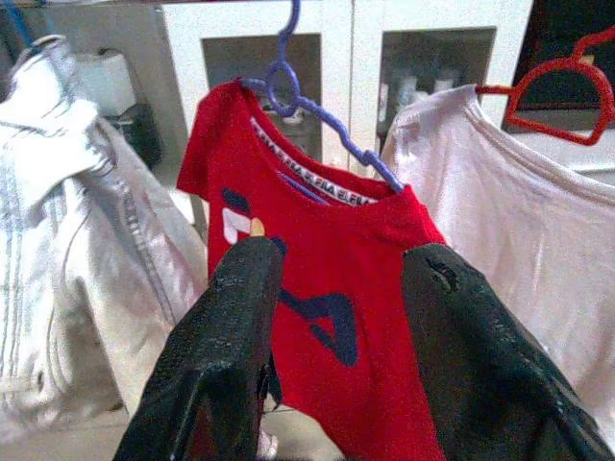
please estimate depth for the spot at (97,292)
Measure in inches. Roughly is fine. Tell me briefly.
The camera is 11 in from the spot at (97,292).

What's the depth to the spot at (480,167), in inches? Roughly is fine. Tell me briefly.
About 15 in.

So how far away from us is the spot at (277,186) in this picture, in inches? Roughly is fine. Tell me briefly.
13 in from the camera.

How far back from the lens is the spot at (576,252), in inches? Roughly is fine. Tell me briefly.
Depth: 13 in.

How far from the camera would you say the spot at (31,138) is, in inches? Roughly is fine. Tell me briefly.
11 in.

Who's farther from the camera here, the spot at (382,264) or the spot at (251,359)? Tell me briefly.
The spot at (382,264) is further.

